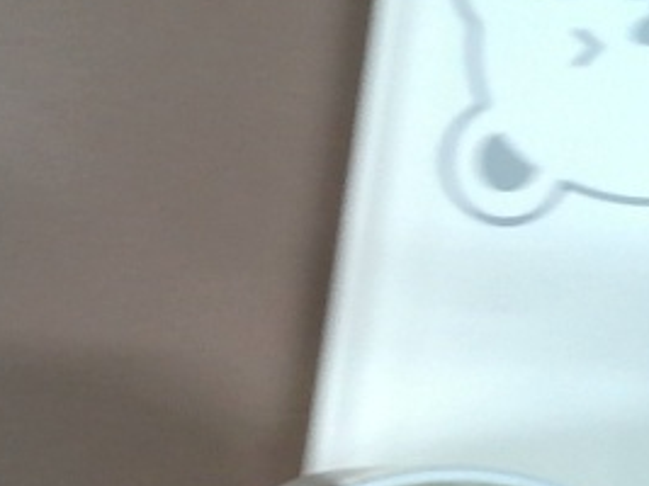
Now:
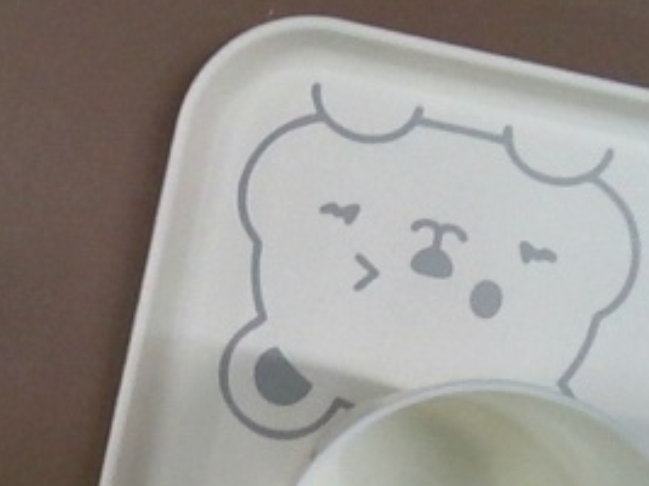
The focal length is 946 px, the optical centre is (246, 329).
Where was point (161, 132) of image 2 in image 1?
out of view
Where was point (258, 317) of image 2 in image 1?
[478, 101]
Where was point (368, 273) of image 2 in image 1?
[587, 48]
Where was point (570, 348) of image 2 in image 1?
out of view
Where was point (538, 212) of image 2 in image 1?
out of view
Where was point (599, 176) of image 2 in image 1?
out of view
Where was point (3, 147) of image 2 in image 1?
out of view
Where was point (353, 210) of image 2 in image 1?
out of view
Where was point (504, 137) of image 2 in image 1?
out of view
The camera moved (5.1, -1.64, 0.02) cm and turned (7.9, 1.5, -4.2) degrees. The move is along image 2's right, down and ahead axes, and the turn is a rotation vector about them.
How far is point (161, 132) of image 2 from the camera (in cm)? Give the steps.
Same point in image 1: out of view, so can't triangulate
Depth: about 24.3 cm
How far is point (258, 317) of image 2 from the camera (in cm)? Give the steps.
Same point in image 1: (478, 101)
Lens distortion: small
Without the rotation = (478, 101) rotated by (-7.9, -1.5, 4.2) degrees = (458, 252)
Parallax in x = 458 - 258 = 200 px
Pixels from centre = 458 - 246 = 212 px
Depth = (focal length * move right - pixels from centre * move ahead) / parallax = (946 * 5.1 - 212 * 0.02) / 200 = (4824.6 - 4.24) / 200 = 4820.36 / 200 = 24.1 cm
